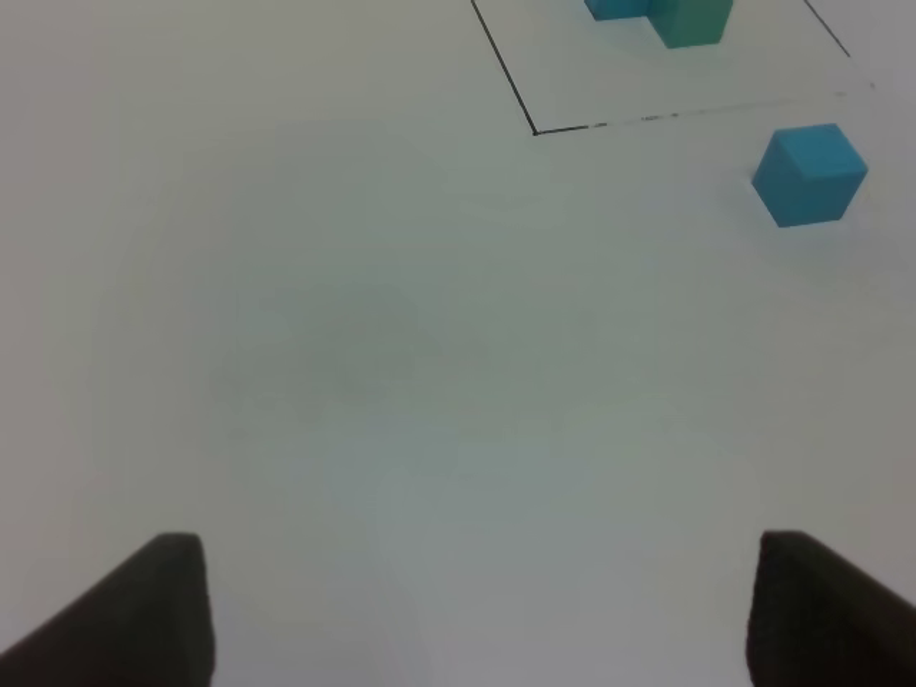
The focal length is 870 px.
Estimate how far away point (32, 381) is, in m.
0.392
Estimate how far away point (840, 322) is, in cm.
45.1
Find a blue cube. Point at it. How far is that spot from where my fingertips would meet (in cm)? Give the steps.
Where the fingertips would meet: pixel (489, 560), depth ≈ 12.4 cm
Blue cube: pixel (809, 173), depth ≈ 46.3 cm
Ahead = object depth - fingertip depth = 46.3 - 12.4 = 33.9 cm
Right of the fingertips ≈ 17.8 cm
Down from the fingertips ≈ -12.3 cm
Total distance = √(ahead² + right² + down²) = √(33.9² + 17.8² + (-12.3)²) = 40.2 cm
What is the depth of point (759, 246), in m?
0.482
